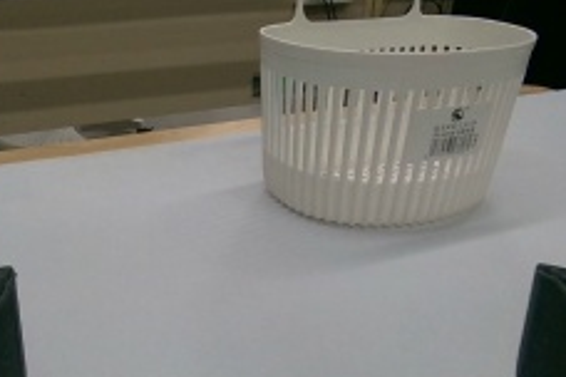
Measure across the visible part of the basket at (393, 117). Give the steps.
Physical span: about 14.2 cm
Edge pixels: (261, 91), (517, 91)
Span in the image = 517 - 261 = 256 px
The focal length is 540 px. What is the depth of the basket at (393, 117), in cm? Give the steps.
Distance from the camera = focal length * physical span / span in the image = 540 * 14.2 / 256 = 30.0 cm
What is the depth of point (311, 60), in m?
0.277
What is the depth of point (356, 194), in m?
0.307
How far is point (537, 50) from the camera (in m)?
1.365
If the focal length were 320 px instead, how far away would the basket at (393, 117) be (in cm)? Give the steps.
Distance from the camera = focal length * physical span / span in the image = 320 * 14.2 / 256 = 17.8 cm
